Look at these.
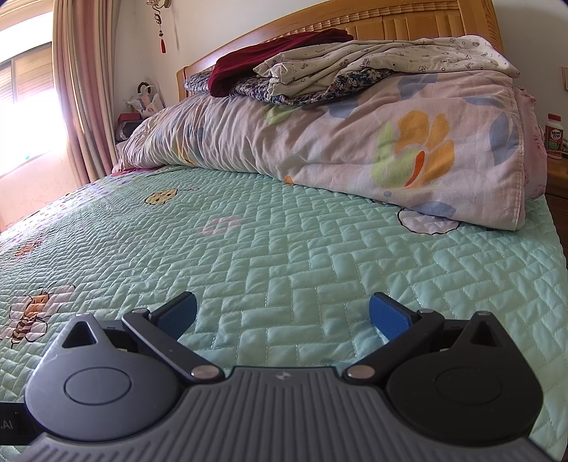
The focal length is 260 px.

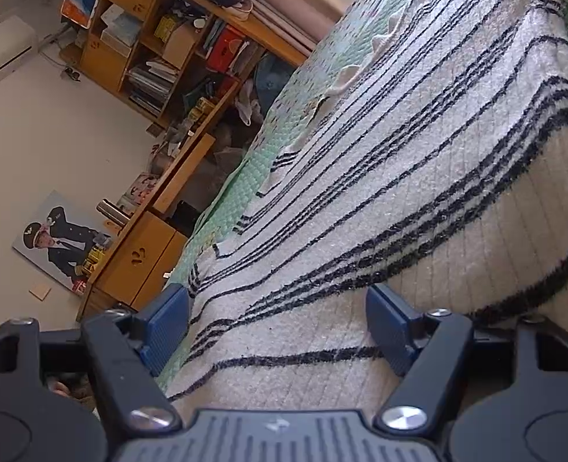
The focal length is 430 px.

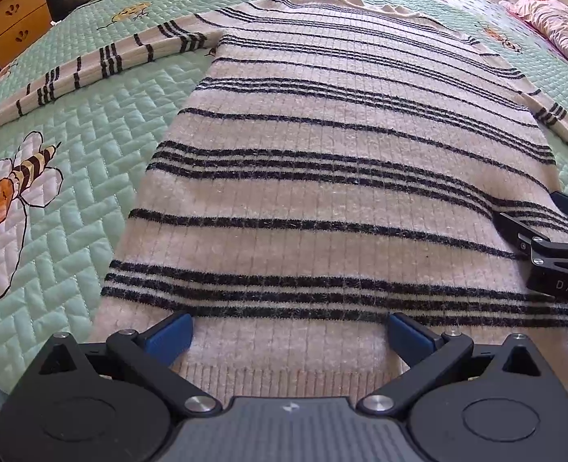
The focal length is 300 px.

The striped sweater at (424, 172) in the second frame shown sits 7in from the camera.
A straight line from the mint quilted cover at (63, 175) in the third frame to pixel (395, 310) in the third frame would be 11in long.
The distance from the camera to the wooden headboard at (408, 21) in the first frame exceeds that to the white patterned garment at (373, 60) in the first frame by 10in.
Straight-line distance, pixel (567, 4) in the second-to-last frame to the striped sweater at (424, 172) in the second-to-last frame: 4in.
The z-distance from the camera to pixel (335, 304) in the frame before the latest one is 7in.
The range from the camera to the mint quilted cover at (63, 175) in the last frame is 8in.
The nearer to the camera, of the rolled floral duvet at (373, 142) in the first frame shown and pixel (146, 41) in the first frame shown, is the rolled floral duvet at (373, 142) in the first frame shown.
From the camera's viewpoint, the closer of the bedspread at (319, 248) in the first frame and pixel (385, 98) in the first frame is the bedspread at (319, 248) in the first frame.
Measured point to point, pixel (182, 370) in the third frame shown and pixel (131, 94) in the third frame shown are 11in apart.
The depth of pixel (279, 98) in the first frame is 14in.
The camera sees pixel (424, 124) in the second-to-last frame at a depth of 8in.
